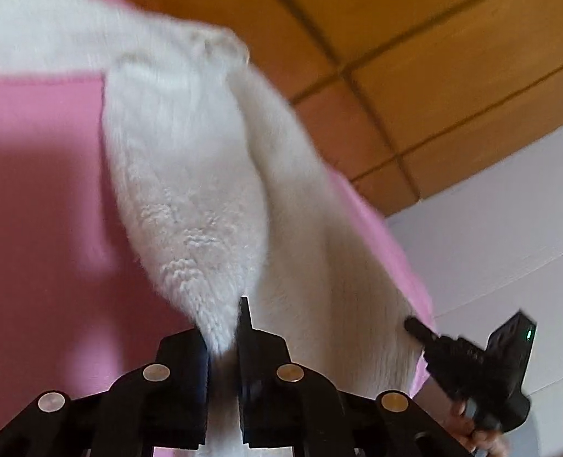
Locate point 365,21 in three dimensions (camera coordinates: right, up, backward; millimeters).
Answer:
(172, 382, -530)

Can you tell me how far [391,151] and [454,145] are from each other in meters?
0.258

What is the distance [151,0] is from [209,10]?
9.7cm

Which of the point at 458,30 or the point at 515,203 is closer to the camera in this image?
the point at 458,30

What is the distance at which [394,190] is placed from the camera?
118.4 cm

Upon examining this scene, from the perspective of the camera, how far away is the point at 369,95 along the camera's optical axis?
728mm

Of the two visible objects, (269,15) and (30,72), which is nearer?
(30,72)

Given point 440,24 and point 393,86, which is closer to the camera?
point 440,24

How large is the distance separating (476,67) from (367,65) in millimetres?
322

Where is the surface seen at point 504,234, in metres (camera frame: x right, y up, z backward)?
(0.865, -0.028, -1.086)

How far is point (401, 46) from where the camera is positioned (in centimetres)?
59.9

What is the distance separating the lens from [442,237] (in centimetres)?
124.3

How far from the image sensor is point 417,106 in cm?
79.1

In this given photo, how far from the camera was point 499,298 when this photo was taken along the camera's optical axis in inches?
41.15

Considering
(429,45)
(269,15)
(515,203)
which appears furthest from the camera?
(515,203)

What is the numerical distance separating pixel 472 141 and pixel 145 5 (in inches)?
41.10

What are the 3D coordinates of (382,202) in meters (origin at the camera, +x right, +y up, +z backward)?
(0.391, 0.098, -1.249)

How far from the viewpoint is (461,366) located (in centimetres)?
32.2

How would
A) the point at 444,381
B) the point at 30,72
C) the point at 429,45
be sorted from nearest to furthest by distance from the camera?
the point at 30,72, the point at 444,381, the point at 429,45

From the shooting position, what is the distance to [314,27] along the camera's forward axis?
52.9 cm

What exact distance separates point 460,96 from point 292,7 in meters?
0.550

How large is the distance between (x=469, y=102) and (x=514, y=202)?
52.6 centimetres

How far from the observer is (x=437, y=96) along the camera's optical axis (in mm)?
763
